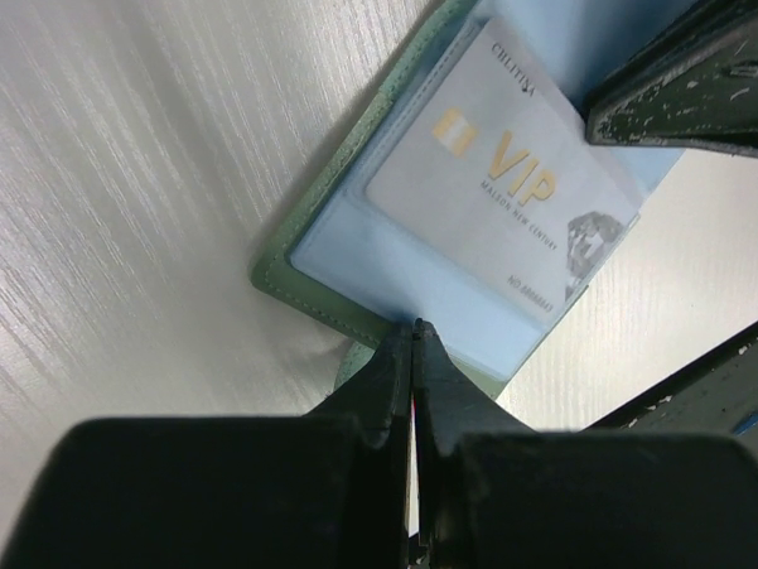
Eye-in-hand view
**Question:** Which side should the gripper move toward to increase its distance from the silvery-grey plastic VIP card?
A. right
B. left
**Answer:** B

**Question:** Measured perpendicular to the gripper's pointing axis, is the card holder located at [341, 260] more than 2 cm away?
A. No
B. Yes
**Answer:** B

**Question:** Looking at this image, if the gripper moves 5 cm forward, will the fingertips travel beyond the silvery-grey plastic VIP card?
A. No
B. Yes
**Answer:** B

